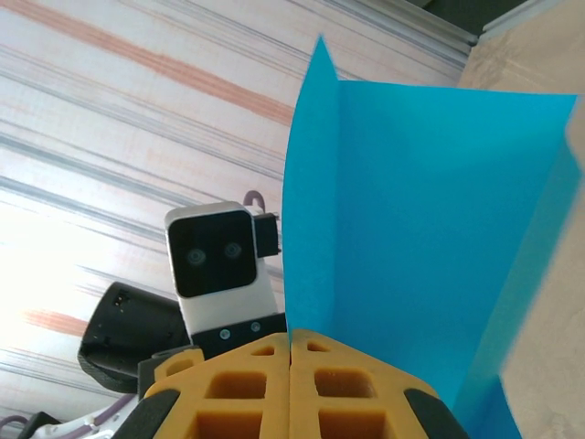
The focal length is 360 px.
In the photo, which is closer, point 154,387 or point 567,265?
point 154,387

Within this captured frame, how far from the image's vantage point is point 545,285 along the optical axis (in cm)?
34.8

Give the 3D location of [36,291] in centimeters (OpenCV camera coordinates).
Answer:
(-48.1, 14.0, 67.5)

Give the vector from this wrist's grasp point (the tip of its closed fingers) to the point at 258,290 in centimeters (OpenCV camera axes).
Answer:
(-1.7, 0.4, 9.2)

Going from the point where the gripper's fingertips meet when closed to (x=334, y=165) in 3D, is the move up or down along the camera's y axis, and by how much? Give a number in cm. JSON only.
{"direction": "up", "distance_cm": 5.1}

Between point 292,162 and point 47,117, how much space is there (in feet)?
2.307

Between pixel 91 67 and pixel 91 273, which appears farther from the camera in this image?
pixel 91 273

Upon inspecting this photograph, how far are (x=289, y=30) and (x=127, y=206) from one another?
0.438 m

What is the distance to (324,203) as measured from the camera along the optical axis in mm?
113

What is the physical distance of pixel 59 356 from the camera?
70.0cm

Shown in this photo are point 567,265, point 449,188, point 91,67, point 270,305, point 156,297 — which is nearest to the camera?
point 449,188

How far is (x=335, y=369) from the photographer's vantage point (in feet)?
0.236

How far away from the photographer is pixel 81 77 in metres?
0.623

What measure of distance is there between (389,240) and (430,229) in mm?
14

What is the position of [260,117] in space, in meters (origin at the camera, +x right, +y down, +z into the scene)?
(-0.056, -0.185, 0.669)

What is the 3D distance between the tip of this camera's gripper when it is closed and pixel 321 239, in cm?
3.4

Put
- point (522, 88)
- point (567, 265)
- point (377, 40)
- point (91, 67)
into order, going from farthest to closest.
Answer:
point (377, 40) → point (91, 67) → point (522, 88) → point (567, 265)

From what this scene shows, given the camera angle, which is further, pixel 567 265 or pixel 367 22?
pixel 367 22

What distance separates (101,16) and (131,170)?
0.869ft

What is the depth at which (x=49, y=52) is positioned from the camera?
612 mm

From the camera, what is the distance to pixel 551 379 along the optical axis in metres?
0.312

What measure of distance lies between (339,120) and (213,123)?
583mm

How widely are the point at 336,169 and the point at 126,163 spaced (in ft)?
2.054

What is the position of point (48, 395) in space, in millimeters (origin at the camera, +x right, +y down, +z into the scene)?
(-481, 355, 711)

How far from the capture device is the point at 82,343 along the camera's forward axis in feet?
0.738

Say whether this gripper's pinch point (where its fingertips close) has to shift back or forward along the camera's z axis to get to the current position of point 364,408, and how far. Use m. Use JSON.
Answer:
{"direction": "back", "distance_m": 0.035}

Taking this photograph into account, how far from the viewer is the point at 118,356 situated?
0.229 m
